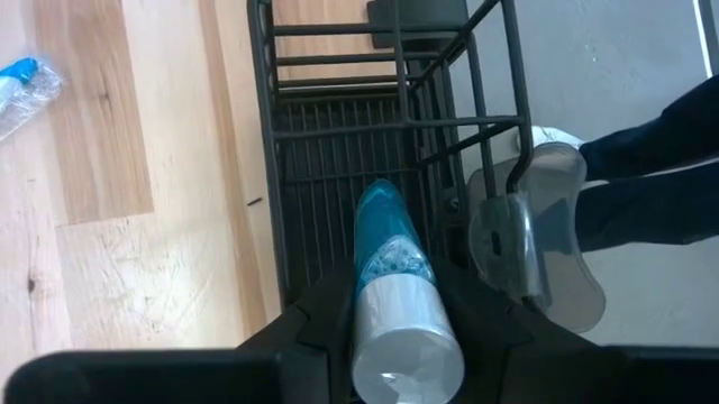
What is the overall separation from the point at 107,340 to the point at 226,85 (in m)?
0.134

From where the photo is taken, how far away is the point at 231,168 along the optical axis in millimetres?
182

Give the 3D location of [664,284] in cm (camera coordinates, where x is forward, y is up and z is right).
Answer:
(101.4, -22.3, 85.3)

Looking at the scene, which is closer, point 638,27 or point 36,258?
point 36,258

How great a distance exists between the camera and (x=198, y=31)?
0.183m

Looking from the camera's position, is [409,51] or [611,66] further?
[611,66]

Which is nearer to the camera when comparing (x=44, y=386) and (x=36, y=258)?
(x=44, y=386)

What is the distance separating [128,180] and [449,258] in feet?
0.526

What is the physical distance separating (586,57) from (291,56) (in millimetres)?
1098

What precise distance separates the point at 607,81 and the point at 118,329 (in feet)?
4.017

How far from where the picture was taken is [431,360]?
7.1 cm

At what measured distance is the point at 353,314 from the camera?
8.1 centimetres

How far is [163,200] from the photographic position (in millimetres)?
175

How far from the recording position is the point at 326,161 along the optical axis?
18.9 cm

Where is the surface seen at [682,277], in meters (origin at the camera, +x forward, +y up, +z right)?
(1.028, -0.207, 0.916)

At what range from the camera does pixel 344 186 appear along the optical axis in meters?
0.190

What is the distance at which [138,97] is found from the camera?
0.176 meters

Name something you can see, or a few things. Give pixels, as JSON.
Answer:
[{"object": "wire basket", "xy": [360, 146]}]
